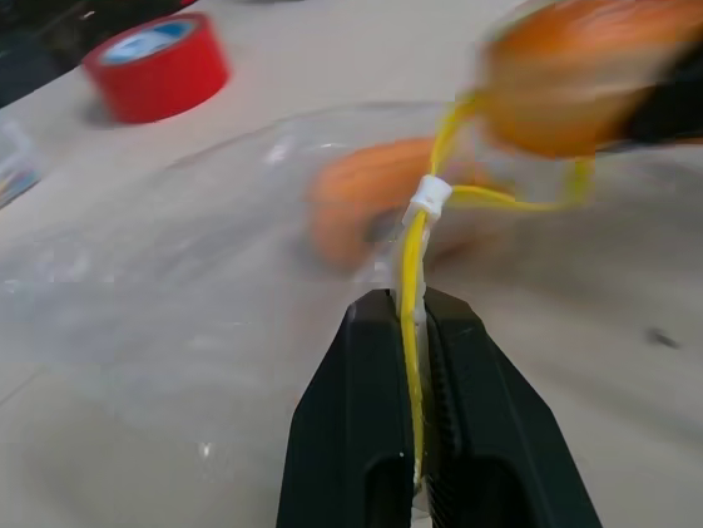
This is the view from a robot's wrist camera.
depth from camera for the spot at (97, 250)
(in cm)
It's roughly 25.0 centimetres from the lens.
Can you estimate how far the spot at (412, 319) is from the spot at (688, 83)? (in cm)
Somewhere around 9.0 centimetres.
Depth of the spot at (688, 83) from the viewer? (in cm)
I'd estimate 11.2 centimetres.
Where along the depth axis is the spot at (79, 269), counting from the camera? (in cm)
Roughly 24.1 centimetres from the viewpoint.
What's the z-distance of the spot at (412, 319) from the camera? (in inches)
The camera is 3.1 inches from the spot at (412, 319).
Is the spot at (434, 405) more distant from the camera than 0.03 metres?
yep
